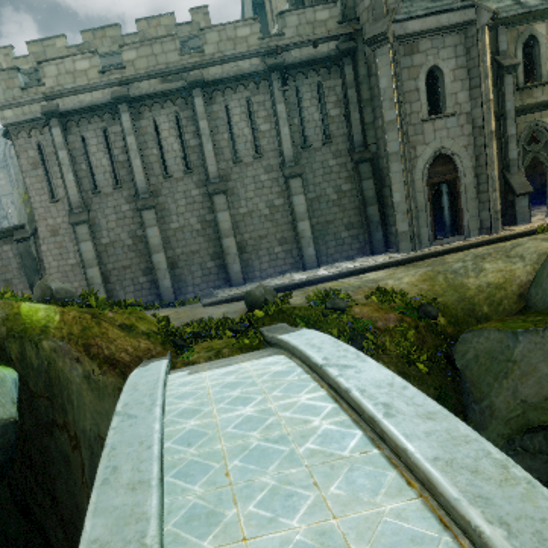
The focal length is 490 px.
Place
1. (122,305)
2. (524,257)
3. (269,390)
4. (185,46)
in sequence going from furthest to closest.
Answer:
(185,46) > (524,257) > (122,305) > (269,390)

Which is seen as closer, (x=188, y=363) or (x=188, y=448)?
(x=188, y=448)

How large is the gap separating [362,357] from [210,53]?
18453 mm

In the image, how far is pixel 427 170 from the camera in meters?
22.3

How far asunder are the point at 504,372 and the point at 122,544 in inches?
456

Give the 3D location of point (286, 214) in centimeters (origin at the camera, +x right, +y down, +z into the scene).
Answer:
(40, -254, 2323)

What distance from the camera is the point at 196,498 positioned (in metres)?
4.81

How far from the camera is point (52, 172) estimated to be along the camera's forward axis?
21097 mm

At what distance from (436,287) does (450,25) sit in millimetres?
11203

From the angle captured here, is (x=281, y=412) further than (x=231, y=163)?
No

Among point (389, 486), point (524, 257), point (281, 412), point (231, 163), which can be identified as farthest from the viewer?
point (231, 163)

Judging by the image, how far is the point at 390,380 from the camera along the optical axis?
20.5 feet

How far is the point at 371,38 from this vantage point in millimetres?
20934

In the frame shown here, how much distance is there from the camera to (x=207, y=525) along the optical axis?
4.35 meters

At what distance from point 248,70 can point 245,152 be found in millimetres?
3259

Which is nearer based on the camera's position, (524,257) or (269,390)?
(269,390)

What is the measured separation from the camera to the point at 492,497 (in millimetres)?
3881

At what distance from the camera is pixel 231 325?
44.5 feet

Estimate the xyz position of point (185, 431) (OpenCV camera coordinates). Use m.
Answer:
(-1.24, 2.21, 6.42)

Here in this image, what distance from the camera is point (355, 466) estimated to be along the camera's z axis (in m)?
5.02

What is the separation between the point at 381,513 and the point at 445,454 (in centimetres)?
80

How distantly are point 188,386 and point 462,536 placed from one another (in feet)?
18.4

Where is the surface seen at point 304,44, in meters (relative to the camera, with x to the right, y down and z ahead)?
(1.07, -9.49, 22.74)
